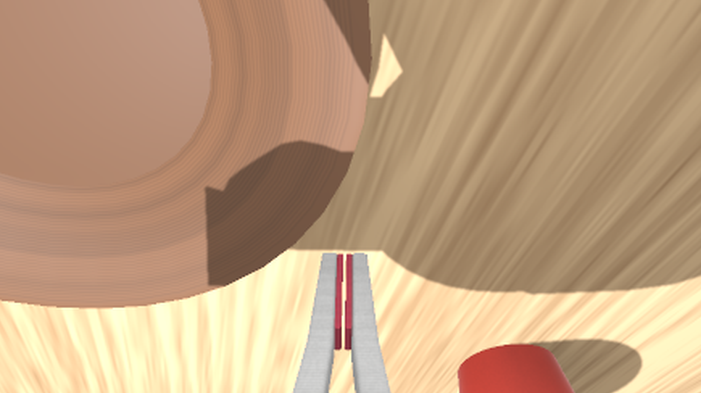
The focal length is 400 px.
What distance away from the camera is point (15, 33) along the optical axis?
8.4 cm

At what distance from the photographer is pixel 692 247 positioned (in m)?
0.140

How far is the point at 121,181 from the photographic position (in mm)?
113

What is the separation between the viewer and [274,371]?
19.8cm

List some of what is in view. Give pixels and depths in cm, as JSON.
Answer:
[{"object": "plate", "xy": [94, 76], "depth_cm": 9.1}]

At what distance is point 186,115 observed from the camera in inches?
3.88

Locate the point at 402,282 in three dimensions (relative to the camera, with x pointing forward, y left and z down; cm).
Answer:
(15.2, -1.9, 3.1)

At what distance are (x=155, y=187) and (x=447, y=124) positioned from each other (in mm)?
81

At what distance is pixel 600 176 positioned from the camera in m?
0.118

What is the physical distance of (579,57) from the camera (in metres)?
0.093

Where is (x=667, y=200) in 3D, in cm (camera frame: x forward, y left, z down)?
(12.5, -9.9, 0.1)

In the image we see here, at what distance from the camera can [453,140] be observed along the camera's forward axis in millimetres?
109
